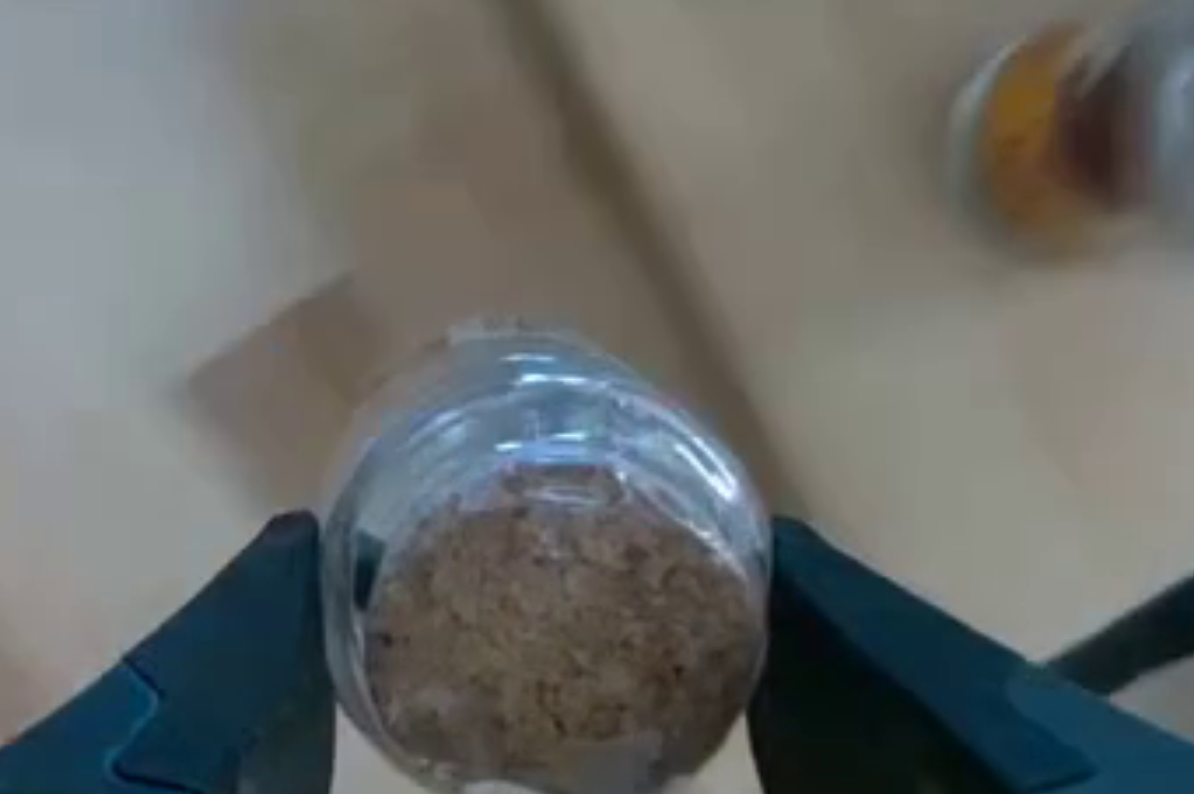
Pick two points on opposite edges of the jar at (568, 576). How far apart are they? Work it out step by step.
Actual size ≈ 3.4 cm
Edge pixels: (324, 564), (765, 586)
Size in the image = √((765 - 324)² + (586 - 564)²) = 442 px
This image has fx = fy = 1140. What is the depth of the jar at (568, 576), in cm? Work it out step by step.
Distance = focal length · actual size / size in the image = 1140 · 3.4 / 442 = 8.8 cm
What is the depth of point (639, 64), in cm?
19.2
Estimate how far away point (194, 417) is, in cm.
23.2
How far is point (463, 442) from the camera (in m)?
0.089
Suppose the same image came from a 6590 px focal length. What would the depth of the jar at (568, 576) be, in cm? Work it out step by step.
Distance = focal length · actual size / size in the image = 6590 · 3.4 / 442 = 50.7 cm
